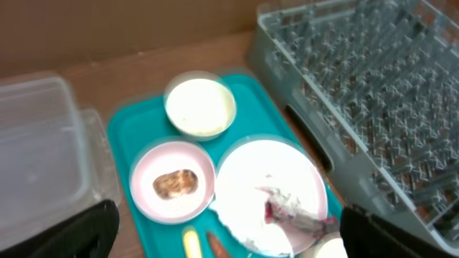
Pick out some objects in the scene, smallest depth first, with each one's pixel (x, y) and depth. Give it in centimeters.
1. yellow marker: [191, 241]; 33.6 cm
2. clear plastic bin: [52, 170]; 35.2 cm
3. brown food piece: [177, 183]; 35.4 cm
4. pink plate: [168, 157]; 35.8 cm
5. crumpled plastic wrapper: [282, 206]; 38.4 cm
6. pink plate: [244, 165]; 40.6 cm
7. teal tray: [135, 127]; 41.4 cm
8. pale yellow bowl: [198, 104]; 43.1 cm
9. gray dish rack: [375, 83]; 53.5 cm

